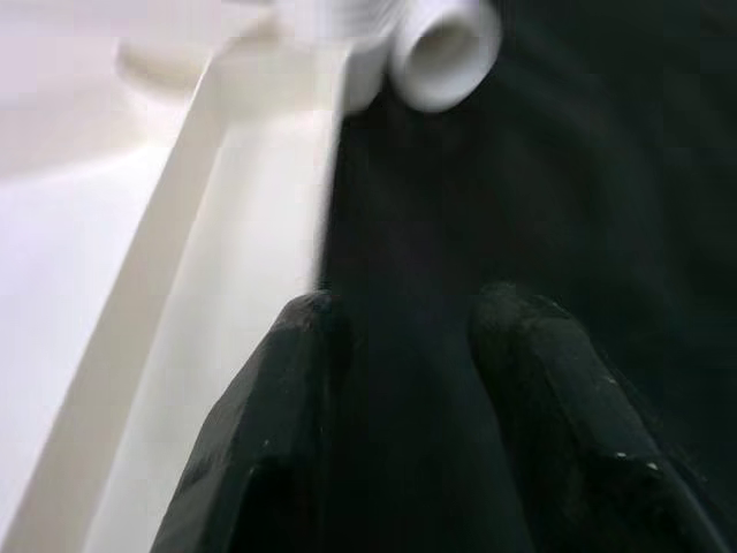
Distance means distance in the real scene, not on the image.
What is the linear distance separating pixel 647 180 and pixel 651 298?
65mm

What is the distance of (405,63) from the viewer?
0.206 metres

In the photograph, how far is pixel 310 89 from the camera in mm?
200

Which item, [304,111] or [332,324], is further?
[304,111]

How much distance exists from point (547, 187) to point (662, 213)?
47 millimetres

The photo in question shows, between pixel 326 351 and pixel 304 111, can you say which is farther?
pixel 304 111

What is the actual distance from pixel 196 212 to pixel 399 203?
0.080 m

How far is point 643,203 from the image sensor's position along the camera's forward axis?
0.194 metres

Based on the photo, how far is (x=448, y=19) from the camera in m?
0.199

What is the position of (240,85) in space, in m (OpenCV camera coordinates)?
(-0.057, -0.079, 0.200)

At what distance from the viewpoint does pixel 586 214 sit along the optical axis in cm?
19.1

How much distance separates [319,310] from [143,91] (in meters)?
0.165

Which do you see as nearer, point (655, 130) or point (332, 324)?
point (332, 324)

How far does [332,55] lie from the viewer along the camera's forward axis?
189 millimetres

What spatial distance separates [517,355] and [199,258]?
0.426 feet

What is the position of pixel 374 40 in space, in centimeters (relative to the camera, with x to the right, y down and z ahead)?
(0.1, -9.3, 18.8)

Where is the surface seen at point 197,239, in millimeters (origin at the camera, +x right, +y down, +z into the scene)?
(-66, -11, 173)

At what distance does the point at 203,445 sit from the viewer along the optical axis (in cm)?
6.1

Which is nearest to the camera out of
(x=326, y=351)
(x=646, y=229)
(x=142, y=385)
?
(x=326, y=351)

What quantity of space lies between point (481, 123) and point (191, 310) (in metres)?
0.154

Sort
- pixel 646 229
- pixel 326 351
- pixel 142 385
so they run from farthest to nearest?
1. pixel 646 229
2. pixel 142 385
3. pixel 326 351

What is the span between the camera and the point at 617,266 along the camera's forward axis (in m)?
0.175

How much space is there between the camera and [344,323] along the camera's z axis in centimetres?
8.6
